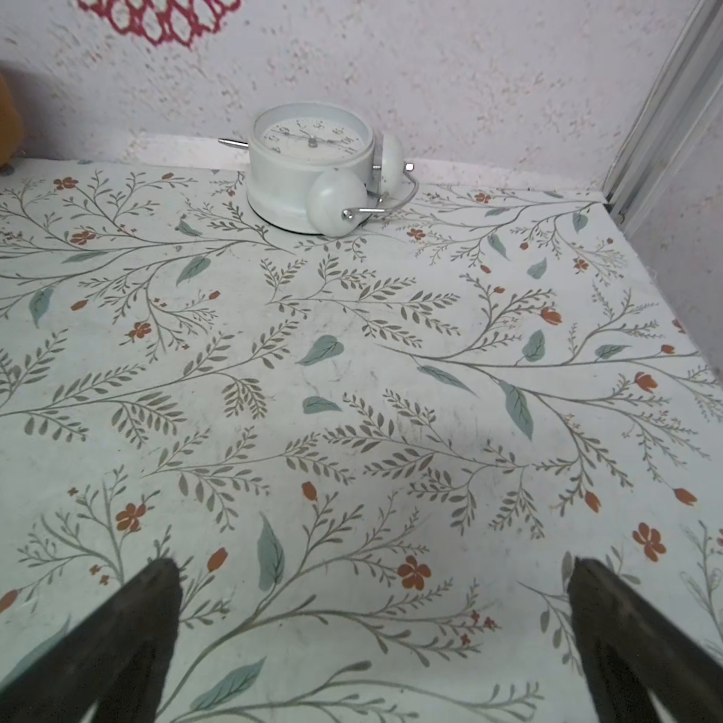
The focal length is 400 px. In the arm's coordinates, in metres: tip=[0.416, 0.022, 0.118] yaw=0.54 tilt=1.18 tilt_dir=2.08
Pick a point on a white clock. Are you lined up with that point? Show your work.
White clock: pixel (327, 174)
Where the gripper would land if lowered straight down: (359, 649)
Error right in the picture ≈ -0.036 m
Error up in the picture ≈ 0.258 m
Picture right, in the arm's axes = (cos(yaw), sin(yaw)) = (cos(0.54), sin(0.54)) = (0.858, 0.514)
Picture up, in the arm's axes = (-sin(yaw), cos(yaw)) = (-0.514, 0.858)
Move = error right * picture right + error up * picture up = -0.036 * (0.858, 0.514) + 0.258 * (-0.514, 0.858) = (-0.164, 0.203) m
Target = tip + move = (0.416, 0.022) + (-0.164, 0.203) = (0.252, 0.225) m
Length of the move = sqrt((-0.164)^2 + 0.203^2) = 0.261 m
Lined up (within 0.02 m)? 0.261 >= 0.02, so no
